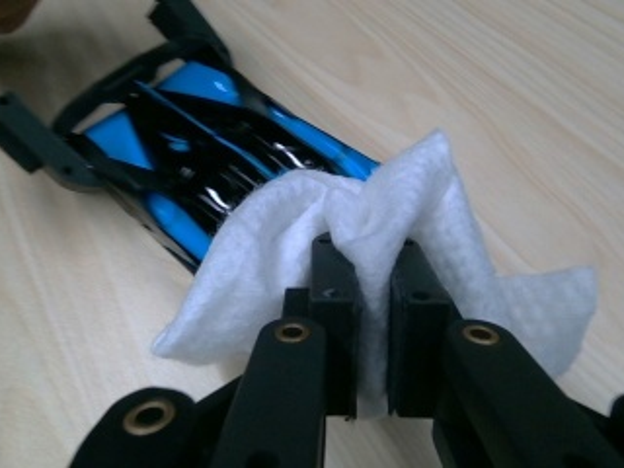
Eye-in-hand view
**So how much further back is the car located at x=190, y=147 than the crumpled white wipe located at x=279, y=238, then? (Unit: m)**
0.047 m

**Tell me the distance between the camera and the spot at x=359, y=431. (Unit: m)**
0.118 m

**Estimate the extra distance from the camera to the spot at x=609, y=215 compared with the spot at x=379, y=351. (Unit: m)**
0.066 m

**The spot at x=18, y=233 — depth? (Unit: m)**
0.163 m

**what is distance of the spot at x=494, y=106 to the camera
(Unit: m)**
0.183 m

